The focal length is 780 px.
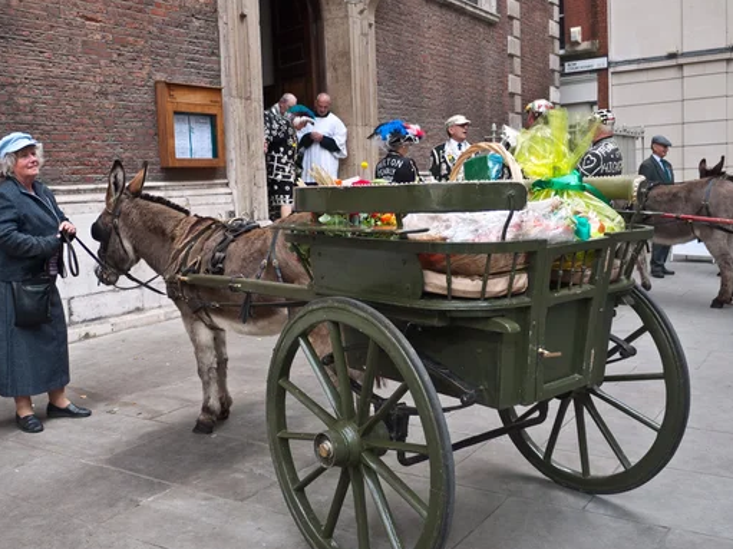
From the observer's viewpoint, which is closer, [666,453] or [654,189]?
[666,453]

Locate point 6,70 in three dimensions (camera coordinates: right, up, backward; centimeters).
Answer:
(-347, 196, -754)

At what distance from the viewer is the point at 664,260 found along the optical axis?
474 inches

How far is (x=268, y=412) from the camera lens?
3390 millimetres

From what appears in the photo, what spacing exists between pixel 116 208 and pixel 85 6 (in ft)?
13.3

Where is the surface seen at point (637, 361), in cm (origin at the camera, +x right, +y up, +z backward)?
(233, -75, -666)

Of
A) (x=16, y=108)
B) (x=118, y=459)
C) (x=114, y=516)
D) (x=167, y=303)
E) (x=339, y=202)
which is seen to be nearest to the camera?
(x=339, y=202)

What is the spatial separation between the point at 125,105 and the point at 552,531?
6.92 metres

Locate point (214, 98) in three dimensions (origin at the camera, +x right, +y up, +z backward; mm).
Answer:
(-1868, 2169, -9579)

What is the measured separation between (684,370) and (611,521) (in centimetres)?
79

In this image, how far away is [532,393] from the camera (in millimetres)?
2919

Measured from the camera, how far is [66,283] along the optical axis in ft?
26.1

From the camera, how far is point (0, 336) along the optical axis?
5.22 m

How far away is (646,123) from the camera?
73.9 feet

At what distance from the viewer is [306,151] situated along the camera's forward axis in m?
11.1

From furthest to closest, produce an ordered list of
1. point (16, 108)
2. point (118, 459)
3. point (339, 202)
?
1. point (16, 108)
2. point (118, 459)
3. point (339, 202)

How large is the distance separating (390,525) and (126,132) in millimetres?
6928

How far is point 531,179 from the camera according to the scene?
3284 millimetres

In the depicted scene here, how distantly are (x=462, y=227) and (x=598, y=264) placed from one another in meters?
0.67

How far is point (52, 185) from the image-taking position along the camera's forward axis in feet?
26.2

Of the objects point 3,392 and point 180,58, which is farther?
point 180,58

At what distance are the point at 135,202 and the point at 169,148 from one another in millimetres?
4043

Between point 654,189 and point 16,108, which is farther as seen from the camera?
point 654,189
